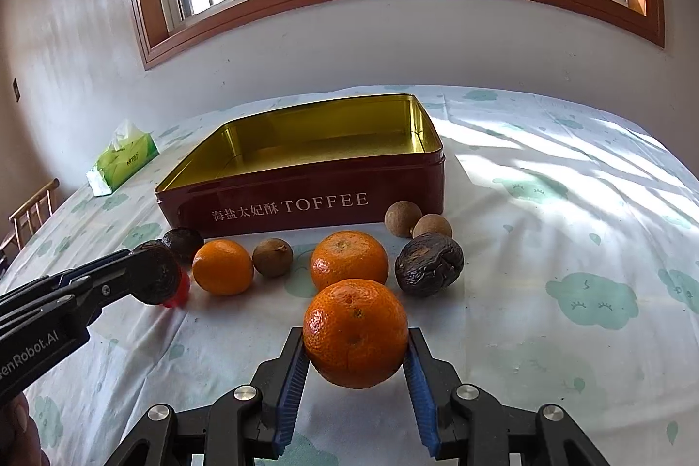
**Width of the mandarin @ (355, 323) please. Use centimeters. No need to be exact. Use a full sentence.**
Edge to edge, the mandarin @ (355, 323) spans 4 centimeters.

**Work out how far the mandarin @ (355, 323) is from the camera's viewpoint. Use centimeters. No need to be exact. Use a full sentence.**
The mandarin @ (355, 323) is at a depth of 10 centimeters.

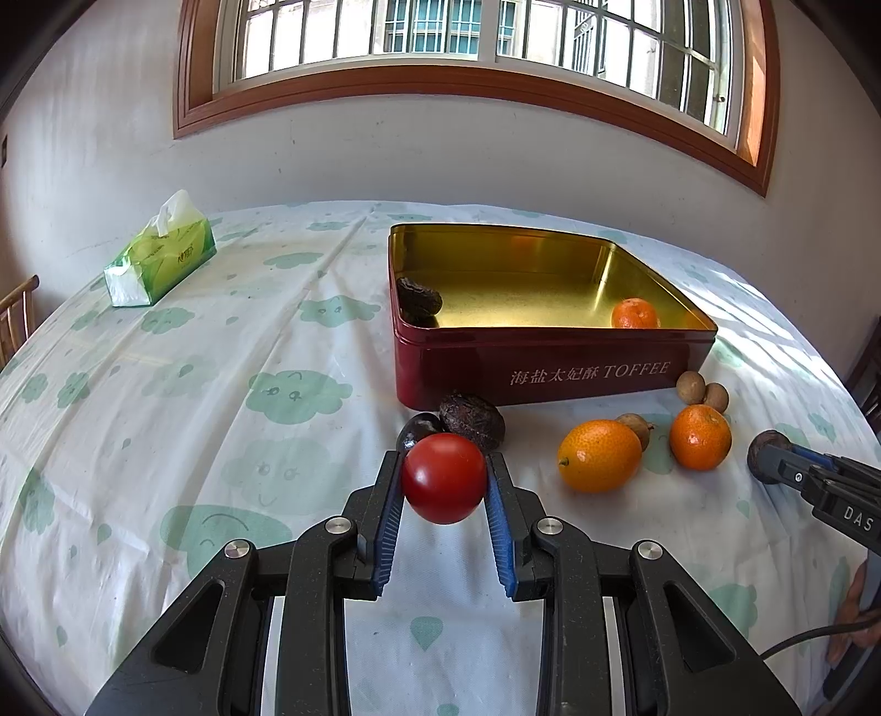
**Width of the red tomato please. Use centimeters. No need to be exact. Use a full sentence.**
Edge to edge, the red tomato spans 3 centimeters.

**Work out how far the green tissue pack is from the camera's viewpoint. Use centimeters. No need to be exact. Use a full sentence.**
The green tissue pack is at a depth of 28 centimeters.

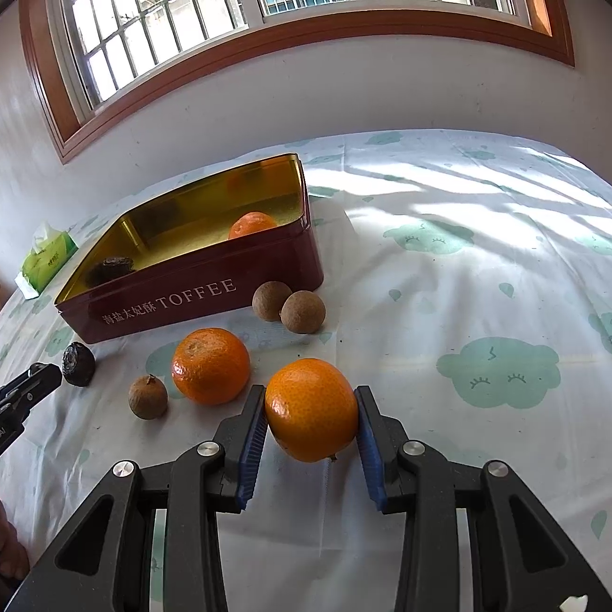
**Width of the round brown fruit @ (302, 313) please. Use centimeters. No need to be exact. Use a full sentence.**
Edge to edge, the round brown fruit @ (302, 313) spans 2 centimeters.

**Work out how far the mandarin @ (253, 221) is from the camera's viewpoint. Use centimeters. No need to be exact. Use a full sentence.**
The mandarin @ (253, 221) is at a depth of 20 centimeters.

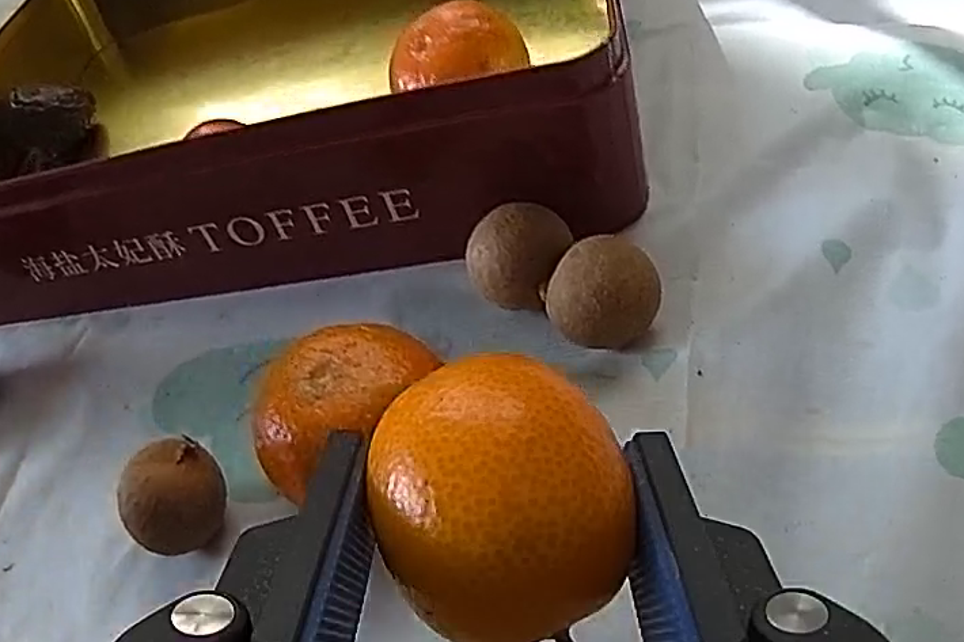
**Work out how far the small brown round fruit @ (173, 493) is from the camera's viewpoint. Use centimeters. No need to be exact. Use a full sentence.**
The small brown round fruit @ (173, 493) is at a depth of 16 centimeters.

